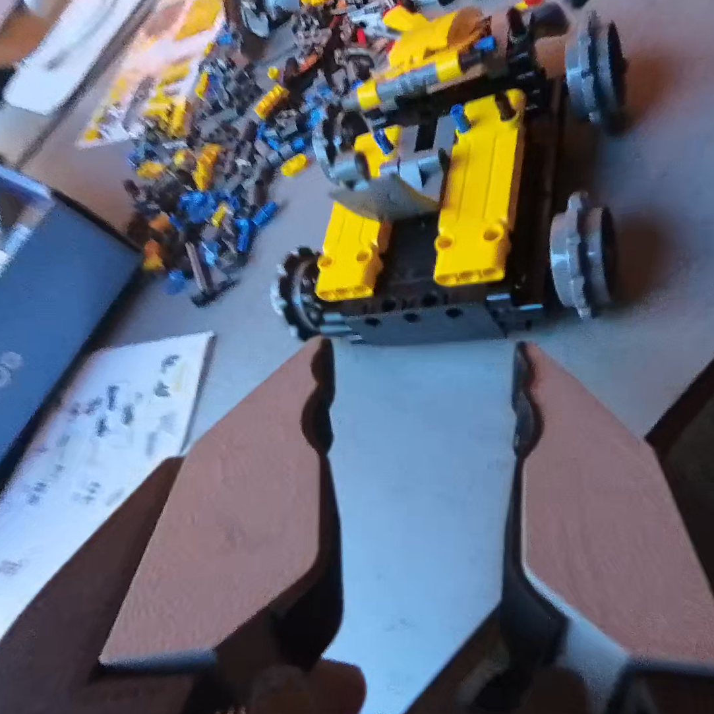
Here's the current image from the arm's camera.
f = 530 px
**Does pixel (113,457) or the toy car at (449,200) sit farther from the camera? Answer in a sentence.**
Comparing how far pixel (113,457) and the toy car at (449,200) are from the camera, the farther is pixel (113,457).

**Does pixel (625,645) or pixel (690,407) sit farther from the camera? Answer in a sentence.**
Comparing how far pixel (625,645) and pixel (690,407) are from the camera, the farther is pixel (690,407).

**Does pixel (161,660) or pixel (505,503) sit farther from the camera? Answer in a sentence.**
Comparing how far pixel (161,660) and pixel (505,503) are from the camera, the farther is pixel (505,503).

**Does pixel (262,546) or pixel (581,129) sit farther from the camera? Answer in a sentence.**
Comparing how far pixel (262,546) and pixel (581,129) are from the camera, the farther is pixel (581,129).

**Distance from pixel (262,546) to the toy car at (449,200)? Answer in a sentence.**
distance from the toy car at (449,200) to pixel (262,546) is roughly 140 mm

